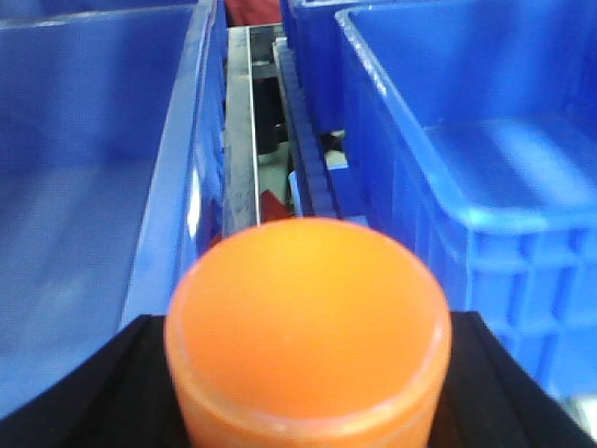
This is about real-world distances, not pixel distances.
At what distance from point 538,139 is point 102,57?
50.8 cm

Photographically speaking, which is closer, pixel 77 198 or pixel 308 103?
pixel 77 198

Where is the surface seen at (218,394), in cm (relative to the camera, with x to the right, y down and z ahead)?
(-1.1, 2.4, 7.9)

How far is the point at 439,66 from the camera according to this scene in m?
0.625

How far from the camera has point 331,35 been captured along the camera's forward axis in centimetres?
62.7

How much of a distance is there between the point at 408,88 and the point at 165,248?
464 mm

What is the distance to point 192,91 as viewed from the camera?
37.9 centimetres

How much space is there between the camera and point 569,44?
63.5cm

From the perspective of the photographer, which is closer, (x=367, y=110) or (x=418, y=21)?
(x=367, y=110)

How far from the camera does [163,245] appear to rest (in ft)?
0.807

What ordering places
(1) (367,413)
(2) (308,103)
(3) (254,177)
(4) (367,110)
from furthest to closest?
1. (2) (308,103)
2. (3) (254,177)
3. (4) (367,110)
4. (1) (367,413)

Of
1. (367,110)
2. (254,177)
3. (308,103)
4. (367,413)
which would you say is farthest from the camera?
(308,103)

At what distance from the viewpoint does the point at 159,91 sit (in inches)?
24.04

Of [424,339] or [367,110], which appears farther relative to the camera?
[367,110]

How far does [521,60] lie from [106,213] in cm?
50.7

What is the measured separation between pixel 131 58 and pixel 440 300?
571 mm

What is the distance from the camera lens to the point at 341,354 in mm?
81

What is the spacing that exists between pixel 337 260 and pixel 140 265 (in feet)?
0.529

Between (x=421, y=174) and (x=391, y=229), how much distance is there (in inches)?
5.70

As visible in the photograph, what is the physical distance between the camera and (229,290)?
0.090m

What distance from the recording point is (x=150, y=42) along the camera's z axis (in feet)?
1.899

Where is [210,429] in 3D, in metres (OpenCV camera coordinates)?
(-0.013, 0.030, 0.081)

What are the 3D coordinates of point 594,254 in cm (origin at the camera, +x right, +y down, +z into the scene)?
(15.0, 1.5, 27.9)
